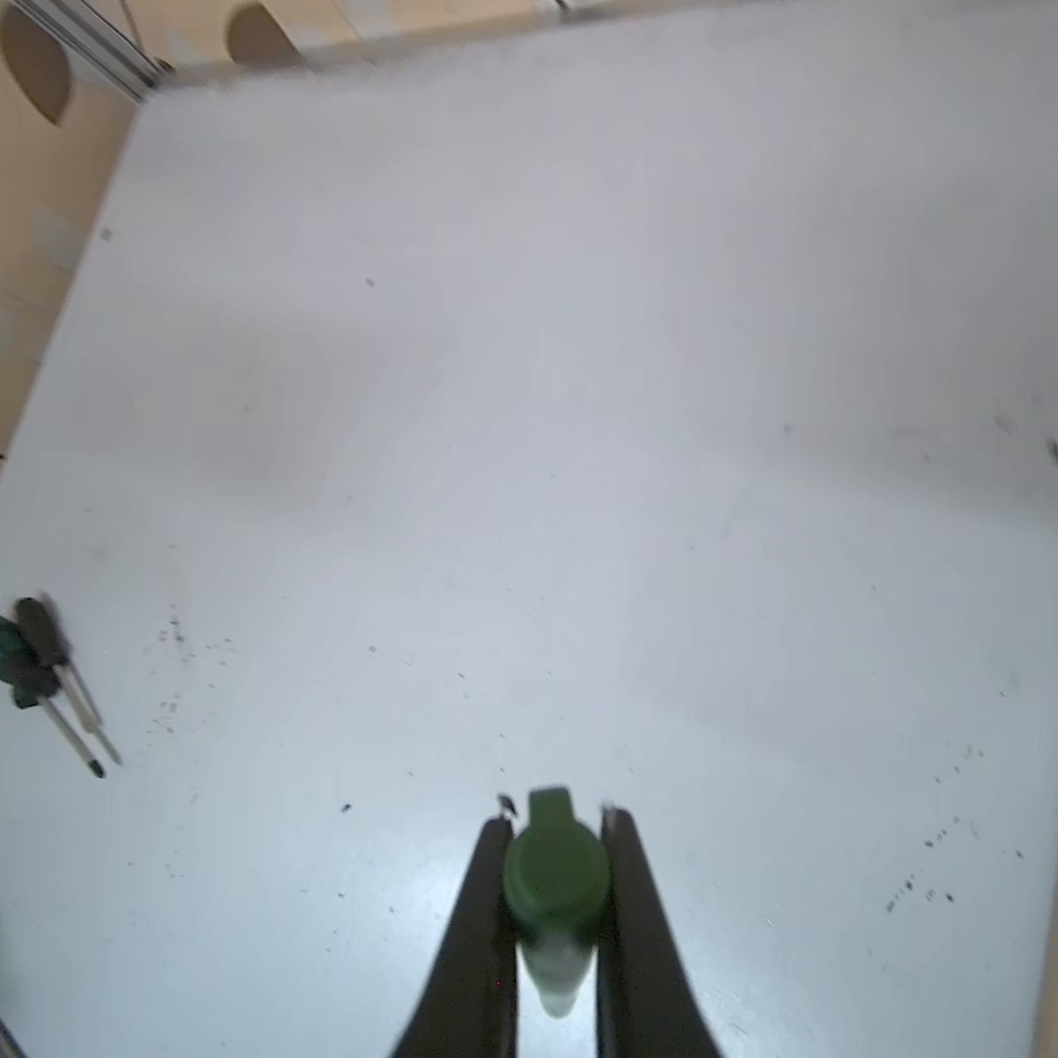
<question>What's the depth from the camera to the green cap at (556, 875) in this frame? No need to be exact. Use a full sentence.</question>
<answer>The distance between the lens and the green cap at (556, 875) is 3 in.</answer>
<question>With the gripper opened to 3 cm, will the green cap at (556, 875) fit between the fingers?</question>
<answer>yes</answer>
